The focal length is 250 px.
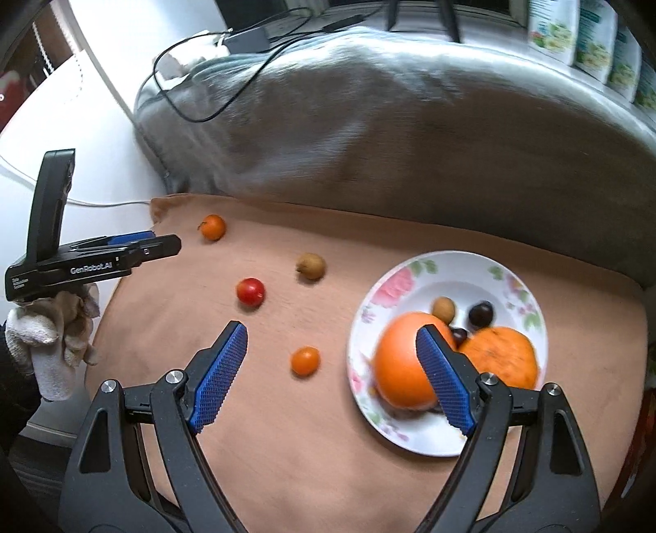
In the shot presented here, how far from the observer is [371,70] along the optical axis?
0.139 m

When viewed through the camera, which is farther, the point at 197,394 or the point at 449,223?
the point at 449,223

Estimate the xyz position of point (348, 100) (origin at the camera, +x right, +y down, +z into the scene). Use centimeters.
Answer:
(1.3, -12.0, 16.4)

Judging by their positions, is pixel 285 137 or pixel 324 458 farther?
pixel 285 137

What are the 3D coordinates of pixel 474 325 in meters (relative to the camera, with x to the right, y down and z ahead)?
(0.126, 0.058, 0.193)

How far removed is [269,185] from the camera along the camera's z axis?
26.6 cm

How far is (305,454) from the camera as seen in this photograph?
179 mm

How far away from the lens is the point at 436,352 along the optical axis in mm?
89

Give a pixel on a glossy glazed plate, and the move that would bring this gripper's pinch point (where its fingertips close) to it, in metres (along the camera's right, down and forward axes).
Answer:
[414,435], offset (0.063, 0.098, 0.024)

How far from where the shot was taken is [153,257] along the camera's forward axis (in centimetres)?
16.9

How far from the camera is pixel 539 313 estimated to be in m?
0.162

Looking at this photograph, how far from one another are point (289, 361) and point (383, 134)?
0.217 m

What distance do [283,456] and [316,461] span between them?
32mm

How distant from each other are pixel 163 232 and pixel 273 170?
27.2cm

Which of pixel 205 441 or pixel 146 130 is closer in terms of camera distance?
pixel 205 441

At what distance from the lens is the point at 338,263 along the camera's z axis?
0.886 ft

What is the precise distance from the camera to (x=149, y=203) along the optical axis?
371 millimetres

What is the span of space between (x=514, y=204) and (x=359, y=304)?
0.177 meters
